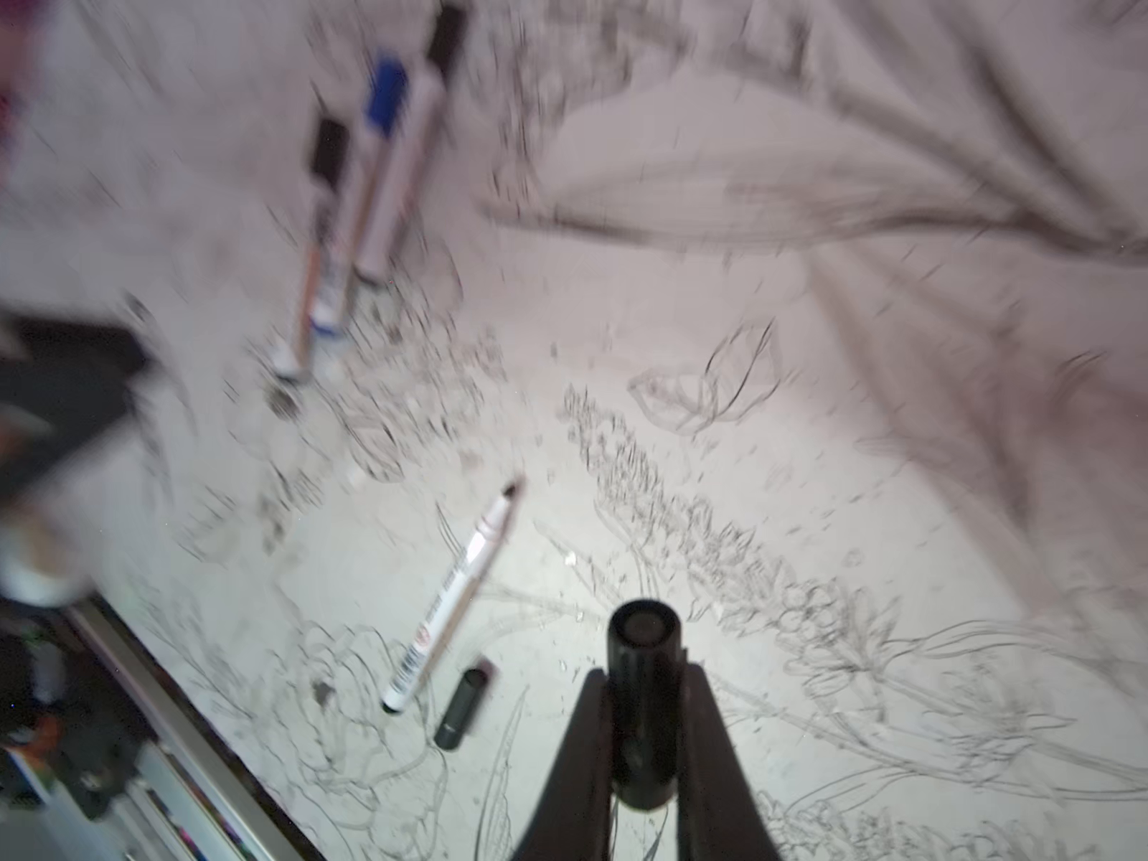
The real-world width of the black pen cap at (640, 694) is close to 0.012 meters.
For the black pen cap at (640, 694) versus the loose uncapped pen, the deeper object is the loose uncapped pen.
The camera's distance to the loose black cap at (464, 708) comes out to 0.230 meters.
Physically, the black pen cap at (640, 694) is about 0.036 meters in length.
